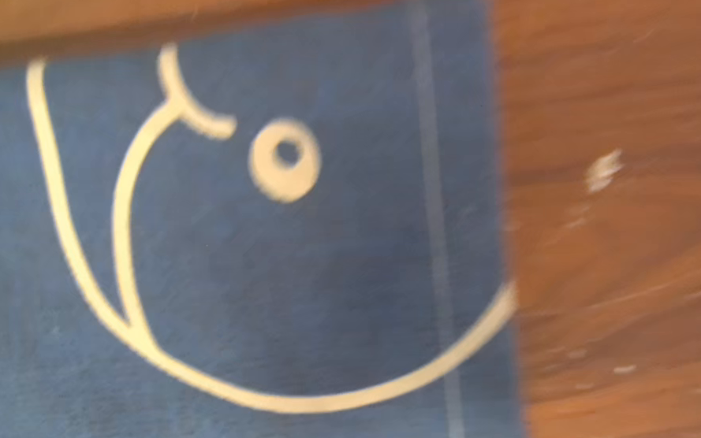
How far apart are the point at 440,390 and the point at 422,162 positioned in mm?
59

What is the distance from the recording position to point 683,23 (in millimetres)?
159

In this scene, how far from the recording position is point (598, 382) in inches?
6.07

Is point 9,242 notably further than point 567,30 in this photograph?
No

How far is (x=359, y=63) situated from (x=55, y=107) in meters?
0.08

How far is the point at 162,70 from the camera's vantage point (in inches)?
5.65

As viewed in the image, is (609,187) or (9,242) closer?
(9,242)

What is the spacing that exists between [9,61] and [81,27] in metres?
0.02

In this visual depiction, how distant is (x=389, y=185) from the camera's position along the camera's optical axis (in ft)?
0.49

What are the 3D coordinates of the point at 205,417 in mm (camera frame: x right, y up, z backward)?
(-40, -51, -139)

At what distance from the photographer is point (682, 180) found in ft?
0.52

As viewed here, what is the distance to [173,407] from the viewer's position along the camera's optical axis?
0.450ft

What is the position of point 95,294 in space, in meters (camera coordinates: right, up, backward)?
(-0.070, -0.019, -0.135)

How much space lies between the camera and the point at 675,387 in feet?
0.51

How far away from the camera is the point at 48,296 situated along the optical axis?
0.439ft

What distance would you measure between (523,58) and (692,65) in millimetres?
44

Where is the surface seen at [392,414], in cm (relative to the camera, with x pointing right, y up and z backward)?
(1.1, -5.2, -14.8)

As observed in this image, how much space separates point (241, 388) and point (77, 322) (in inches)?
1.90

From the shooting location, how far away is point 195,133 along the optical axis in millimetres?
142

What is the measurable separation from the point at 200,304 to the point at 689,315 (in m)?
0.13
